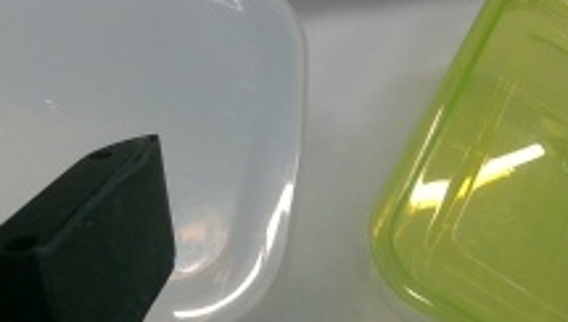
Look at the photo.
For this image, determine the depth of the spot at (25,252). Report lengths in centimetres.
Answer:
7.1 cm
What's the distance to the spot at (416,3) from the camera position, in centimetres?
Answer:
27.3 cm
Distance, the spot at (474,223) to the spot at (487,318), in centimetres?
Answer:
3.8 cm
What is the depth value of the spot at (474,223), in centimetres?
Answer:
22.4 cm
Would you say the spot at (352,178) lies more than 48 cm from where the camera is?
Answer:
nope
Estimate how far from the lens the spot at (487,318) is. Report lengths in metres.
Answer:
0.207 m
